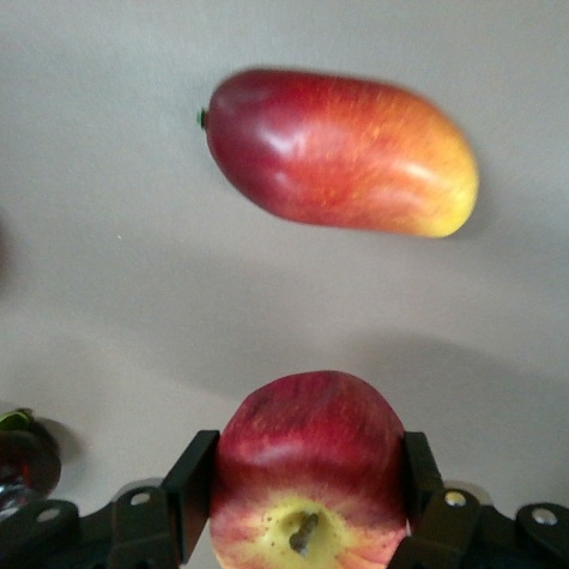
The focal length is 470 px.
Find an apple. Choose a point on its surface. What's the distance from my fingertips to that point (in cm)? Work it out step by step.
Where the fingertips would meet: pixel (310, 468), depth ≈ 16.4 cm
Apple: pixel (307, 502), depth ≈ 13.4 cm
Forward = object depth - fingertip depth = 13.4 - 16.4 = -3.0 cm
Right of the fingertips ≈ 0.1 cm
Down from the fingertips ≈ -0.1 cm
Straight-line distance = sqrt(forward^2 + right^2 + down^2) = sqrt((-3.0)^2 + 0.1^2 + (-0.1)^2) = 3.0 cm
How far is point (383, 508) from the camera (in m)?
0.135
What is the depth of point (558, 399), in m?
0.256
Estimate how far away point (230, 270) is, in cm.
25.5
